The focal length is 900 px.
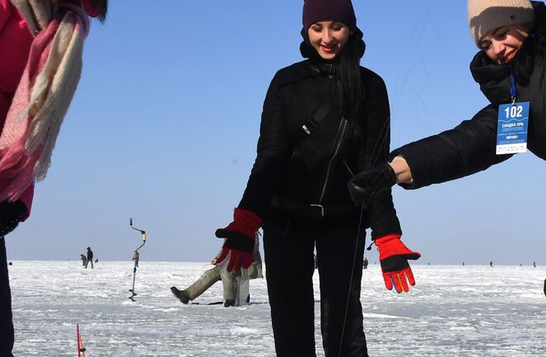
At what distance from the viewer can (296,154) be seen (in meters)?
3.87

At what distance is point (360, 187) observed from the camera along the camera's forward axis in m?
2.96

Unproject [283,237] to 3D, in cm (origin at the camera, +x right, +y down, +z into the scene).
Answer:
(5, 26, 387)

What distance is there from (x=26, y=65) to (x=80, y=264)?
67367mm

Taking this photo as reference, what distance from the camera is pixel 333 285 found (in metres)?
3.79

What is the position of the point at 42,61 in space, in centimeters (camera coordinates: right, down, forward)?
(-63, -32, 257)

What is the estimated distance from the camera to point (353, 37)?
3828 mm

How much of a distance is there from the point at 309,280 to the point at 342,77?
2.98 ft

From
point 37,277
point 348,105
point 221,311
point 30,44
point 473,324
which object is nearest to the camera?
point 30,44

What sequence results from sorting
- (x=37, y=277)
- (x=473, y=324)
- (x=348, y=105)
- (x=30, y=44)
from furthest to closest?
(x=37, y=277)
(x=473, y=324)
(x=348, y=105)
(x=30, y=44)

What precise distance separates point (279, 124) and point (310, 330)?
0.91 m

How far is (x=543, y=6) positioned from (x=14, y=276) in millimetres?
33638

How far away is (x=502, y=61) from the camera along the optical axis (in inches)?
120

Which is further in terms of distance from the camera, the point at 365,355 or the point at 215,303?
the point at 215,303

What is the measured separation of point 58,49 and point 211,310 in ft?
38.3

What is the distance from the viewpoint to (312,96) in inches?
152

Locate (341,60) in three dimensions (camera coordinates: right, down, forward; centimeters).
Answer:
(29, -49, 378)

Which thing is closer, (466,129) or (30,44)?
(30,44)

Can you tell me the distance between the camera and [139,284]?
26.5 metres

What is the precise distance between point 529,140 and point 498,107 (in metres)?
0.17

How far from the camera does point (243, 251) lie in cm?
379

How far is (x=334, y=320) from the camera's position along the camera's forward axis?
3.78 meters

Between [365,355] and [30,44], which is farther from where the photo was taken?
[365,355]
